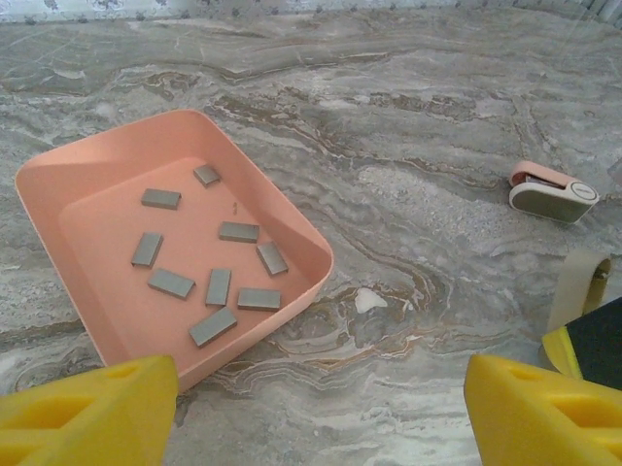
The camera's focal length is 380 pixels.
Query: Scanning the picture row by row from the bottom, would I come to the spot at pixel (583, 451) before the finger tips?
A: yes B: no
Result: A
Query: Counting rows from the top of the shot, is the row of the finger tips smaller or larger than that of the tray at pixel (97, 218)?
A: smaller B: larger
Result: B
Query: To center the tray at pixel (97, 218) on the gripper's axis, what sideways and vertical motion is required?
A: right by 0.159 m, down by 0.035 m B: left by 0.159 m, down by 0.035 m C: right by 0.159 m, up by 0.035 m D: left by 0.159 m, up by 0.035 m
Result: B
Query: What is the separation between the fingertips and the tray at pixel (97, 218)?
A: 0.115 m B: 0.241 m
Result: B
